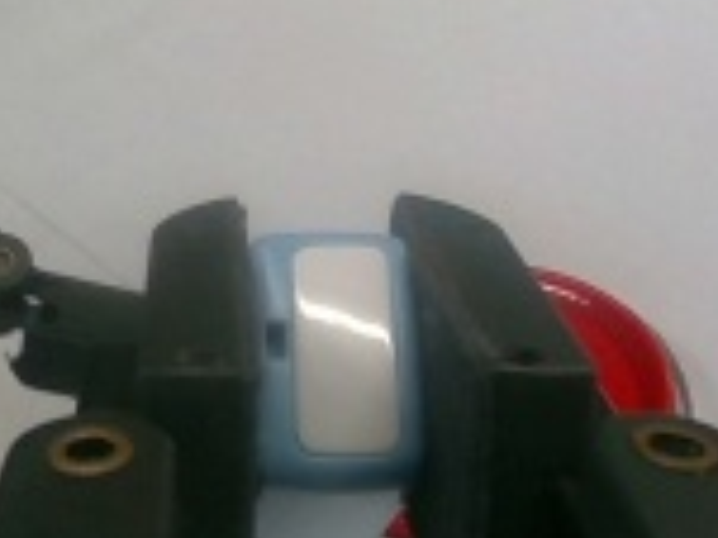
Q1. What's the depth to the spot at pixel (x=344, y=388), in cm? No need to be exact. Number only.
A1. 9

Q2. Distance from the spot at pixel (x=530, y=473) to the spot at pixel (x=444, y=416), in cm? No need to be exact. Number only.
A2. 1

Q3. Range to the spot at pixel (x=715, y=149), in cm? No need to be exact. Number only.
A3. 29

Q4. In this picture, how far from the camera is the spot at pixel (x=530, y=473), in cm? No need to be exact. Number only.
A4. 8

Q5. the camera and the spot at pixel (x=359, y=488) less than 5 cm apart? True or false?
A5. False.

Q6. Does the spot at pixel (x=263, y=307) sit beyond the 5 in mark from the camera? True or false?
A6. False.

